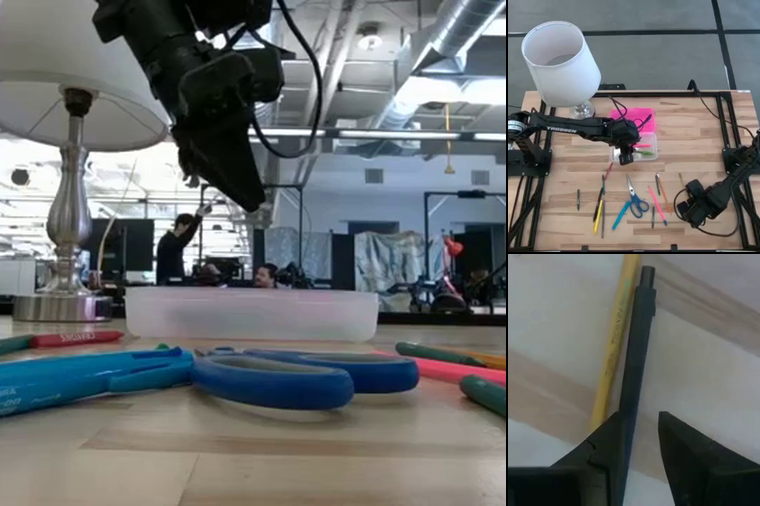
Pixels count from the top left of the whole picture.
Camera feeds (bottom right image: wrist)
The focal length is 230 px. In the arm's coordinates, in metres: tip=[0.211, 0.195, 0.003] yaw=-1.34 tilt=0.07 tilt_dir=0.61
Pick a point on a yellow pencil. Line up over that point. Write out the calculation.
Yellow pencil: at (614, 337)
Where the gripper would land: (640, 408)
Error right in the image ≈ -0.014 m
Error up in the image ≈ 0.037 m
Image right, in the arm's axes = (cos(yaw), sin(yaw)) = (cos(-1.34), sin(-1.34)) = (0.229, -0.973)
Image up, in the arm's axes = (-sin(yaw), cos(yaw)) = (0.973, 0.229)
Move = error right × image right + error up × image up = -0.014 × (0.229, -0.973) + 0.037 × (0.973, 0.229) = (0.033, 0.022) m
New position = tip + move = (0.211, 0.195) + (0.033, 0.022) = (0.244, 0.217) m
Distance to move = √(0.033² + 0.022²) = 0.040 m
Lined up to begin with (within 0.02 m)? 0.040 ≥ 0.02, so no
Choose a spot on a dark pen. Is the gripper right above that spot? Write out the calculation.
Dark pen: at (633, 359)
Where the gripper would land: (640, 408)
Error right in the image ≈ -0.004 m
Error up in the image ≈ 0.027 m
Image right, in the arm's axes = (cos(yaw), sin(yaw)) = (cos(-1.34), sin(-1.34)) = (0.229, -0.973)
Image up, in the arm's axes = (-sin(yaw), cos(yaw)) = (0.973, 0.229)
Move = error right × image right + error up × image up = -0.004 × (0.229, -0.973) + 0.027 × (0.973, 0.229) = (0.025, 0.010) m
New position = tip + move = (0.211, 0.195) + (0.025, 0.010) = (0.236, 0.205) m
Distance to move = √(0.025² + 0.010²) = 0.027 m
Lined up (within 0.02 m)? 0.027 ≥ 0.02, so no
